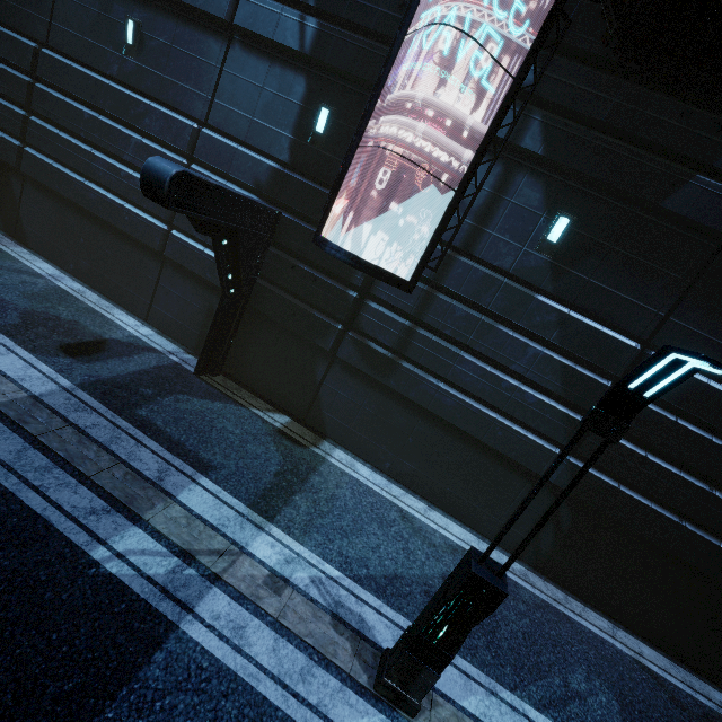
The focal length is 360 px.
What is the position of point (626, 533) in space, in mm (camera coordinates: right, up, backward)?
(6198, -4014, -8422)

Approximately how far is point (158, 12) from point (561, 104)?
1041 centimetres

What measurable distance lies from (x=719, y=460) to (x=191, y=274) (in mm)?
13597

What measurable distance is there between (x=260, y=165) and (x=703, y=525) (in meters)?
13.2

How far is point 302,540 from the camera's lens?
672 cm

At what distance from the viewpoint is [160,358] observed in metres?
10.0

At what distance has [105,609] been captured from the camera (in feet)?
14.6

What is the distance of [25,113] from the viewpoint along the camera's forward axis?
11125 mm

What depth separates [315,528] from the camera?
7.12 metres

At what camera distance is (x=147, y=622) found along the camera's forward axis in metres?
4.53

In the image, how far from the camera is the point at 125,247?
11.1 metres

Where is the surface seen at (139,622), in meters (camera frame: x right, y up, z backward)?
(-2.76, -3.25, -4.49)

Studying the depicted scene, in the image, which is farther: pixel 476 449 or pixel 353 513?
pixel 476 449

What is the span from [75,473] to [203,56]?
406 inches

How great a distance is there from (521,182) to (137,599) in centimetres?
995

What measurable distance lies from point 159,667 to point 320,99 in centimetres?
1092

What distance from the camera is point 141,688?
3.97 meters

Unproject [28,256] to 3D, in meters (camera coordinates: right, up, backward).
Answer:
(-10.84, 3.41, -11.78)

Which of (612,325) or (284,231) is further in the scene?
(284,231)

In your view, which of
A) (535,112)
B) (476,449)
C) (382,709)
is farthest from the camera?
(476,449)

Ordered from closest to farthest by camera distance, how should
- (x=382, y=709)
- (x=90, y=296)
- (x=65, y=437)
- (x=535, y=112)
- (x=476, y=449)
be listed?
(x=382, y=709) < (x=65, y=437) < (x=535, y=112) < (x=476, y=449) < (x=90, y=296)

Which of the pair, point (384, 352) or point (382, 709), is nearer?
point (382, 709)

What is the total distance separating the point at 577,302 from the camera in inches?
311
